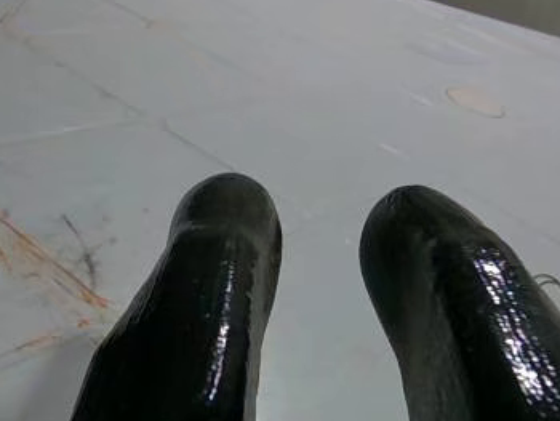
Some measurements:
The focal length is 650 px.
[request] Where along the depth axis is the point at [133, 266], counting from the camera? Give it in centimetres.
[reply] The camera is 24.0 centimetres from the point at [133, 266].
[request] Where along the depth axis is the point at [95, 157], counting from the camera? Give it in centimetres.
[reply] The camera is 29.2 centimetres from the point at [95, 157].
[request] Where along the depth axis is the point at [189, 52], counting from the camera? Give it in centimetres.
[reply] The camera is 43.7 centimetres from the point at [189, 52].
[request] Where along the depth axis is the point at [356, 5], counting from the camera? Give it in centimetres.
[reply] The camera is 70.7 centimetres from the point at [356, 5].
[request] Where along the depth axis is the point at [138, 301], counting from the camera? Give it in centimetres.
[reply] The camera is 7.5 centimetres from the point at [138, 301].
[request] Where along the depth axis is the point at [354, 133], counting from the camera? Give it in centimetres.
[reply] The camera is 40.2 centimetres from the point at [354, 133].
